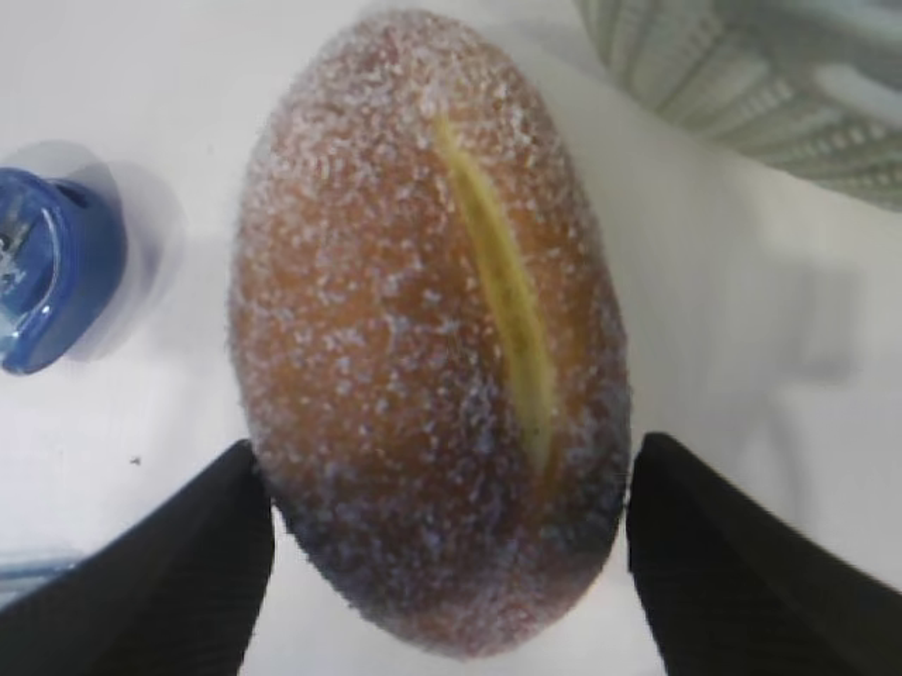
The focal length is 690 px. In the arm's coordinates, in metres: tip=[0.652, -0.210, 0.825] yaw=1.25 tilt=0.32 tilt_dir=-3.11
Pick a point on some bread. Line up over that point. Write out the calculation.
Bread: pixel (424, 324)
Going straight down, the gripper lands at: (446, 455)
Gap right in the picture ≈ 0.000 m
Gap up in the picture ≈ 0.026 m
Picture right, in the arm's axes = (cos(yaw), sin(yaw)) = (cos(1.25), sin(1.25)) = (0.315, 0.949)
Picture up, in the arm's axes = (-sin(yaw), cos(yaw)) = (-0.949, 0.315)
Move = gap right × picture right + gap up × picture up = 0.000 × (0.315, 0.949) + 0.026 × (-0.949, 0.315) = (-0.025, 0.008) m
Target = tip + move = (0.652, -0.210) + (-0.025, 0.008) = (0.627, -0.202) m
Distance to move = √((-0.025)² + 0.008²) = 0.026 m
Lined up to begin with (within 0.02 m)? 0.026 ≥ 0.02, so no
